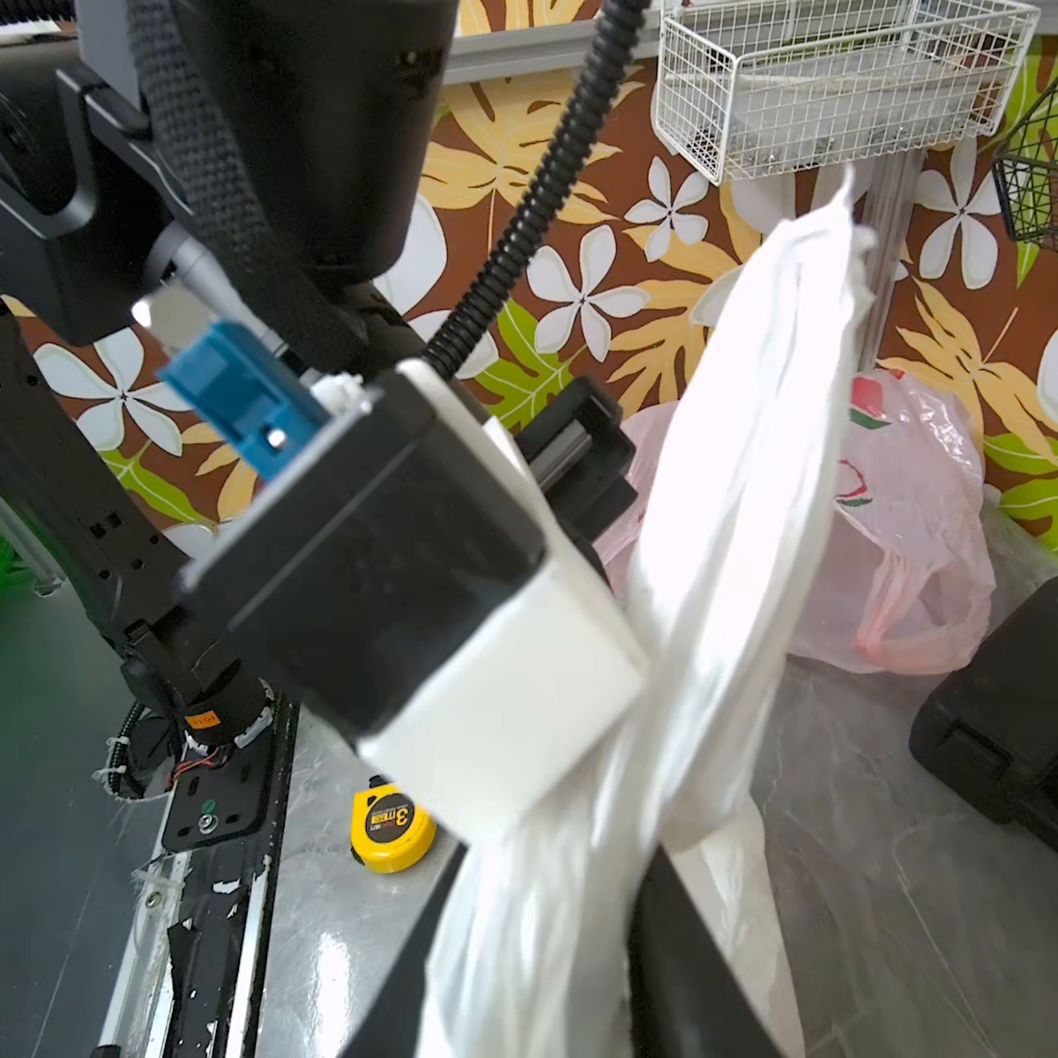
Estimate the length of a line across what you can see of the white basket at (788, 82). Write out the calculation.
True size ≈ 29.4 cm
Opposite edges: (656, 91), (1009, 91)
Apparent size = 1009 − 656 = 353 px
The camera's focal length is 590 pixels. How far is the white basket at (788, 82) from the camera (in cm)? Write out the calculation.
Distance = focal length × true size ÷ apparent size = 590 × 29.4 ÷ 353 = 49.1 cm
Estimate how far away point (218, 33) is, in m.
0.102
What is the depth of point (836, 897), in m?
0.377
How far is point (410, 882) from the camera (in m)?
0.412
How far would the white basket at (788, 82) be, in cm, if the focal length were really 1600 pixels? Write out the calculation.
Distance = focal length × true size ÷ apparent size = 1600 × 29.4 ÷ 353 = 133.3 cm
